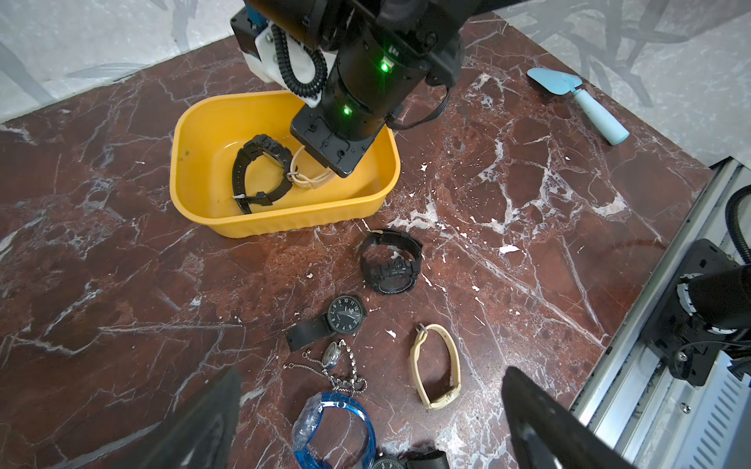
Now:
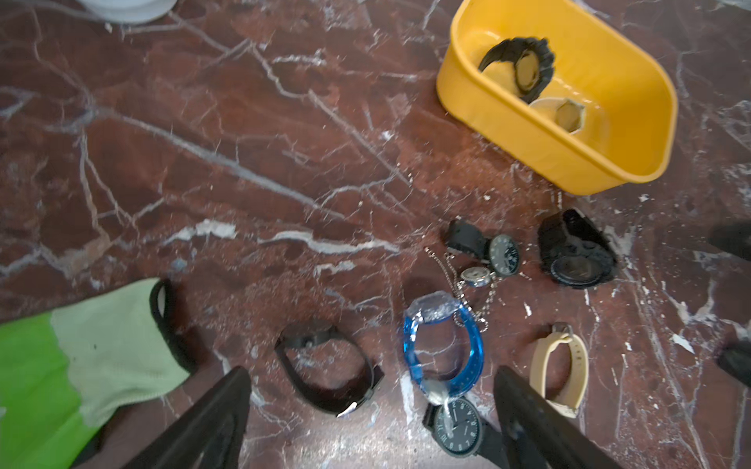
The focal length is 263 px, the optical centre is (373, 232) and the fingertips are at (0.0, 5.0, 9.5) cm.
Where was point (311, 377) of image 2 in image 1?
out of view
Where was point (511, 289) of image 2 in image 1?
[370, 331]
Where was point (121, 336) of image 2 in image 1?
out of view
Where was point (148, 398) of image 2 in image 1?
out of view
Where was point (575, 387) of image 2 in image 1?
[454, 361]
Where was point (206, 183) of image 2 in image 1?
out of view
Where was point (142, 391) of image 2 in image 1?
out of view
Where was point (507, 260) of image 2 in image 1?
[350, 315]
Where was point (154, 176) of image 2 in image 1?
out of view
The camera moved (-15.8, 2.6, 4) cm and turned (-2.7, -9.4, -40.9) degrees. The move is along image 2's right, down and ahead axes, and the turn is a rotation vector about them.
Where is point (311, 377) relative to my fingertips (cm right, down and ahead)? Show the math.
Match in image 1: out of view, so can't triangulate
Estimated depth ≈ 21.1 cm
Right of the camera ≈ -5.0 cm
Down from the camera ≈ 10.9 cm
From the fingertips = (right, down, depth) - fingertips = (-5.0, 10.9, 21.1) - (0.0, 5.0, 9.5) = (-5.0, 5.9, 11.6) cm
Between the fingers? no
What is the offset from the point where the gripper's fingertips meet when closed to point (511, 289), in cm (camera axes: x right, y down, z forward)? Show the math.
Match in image 1: (370, 331)
Lens distortion: small
With the camera's turn undone = (370, 331) rotated by (2.7, 9.4, 40.9) degrees = (351, 306)
Disparity in x = 351 - 511 = -160 px
Pixels from centre = 351 - 373 = -22 px
Depth = (focal length × move right - pixels from centre × move ahead) / disparity = (263 × (-15.8) - (-22) × 4) / (-160) = (-4155.4 - (-88)) / (-160) = -4067.4 / (-160) = 25.4 cm
Right of the camera ≈ 13.2 cm
Down from the camera ≈ 5.2 cm
From the fingertips = (right, down, depth) - fingertips = (13.2, 5.2, 25.4) - (0.0, 5.0, 9.5) = (13.2, 0.2, 15.9) cm
Between the fingers? no
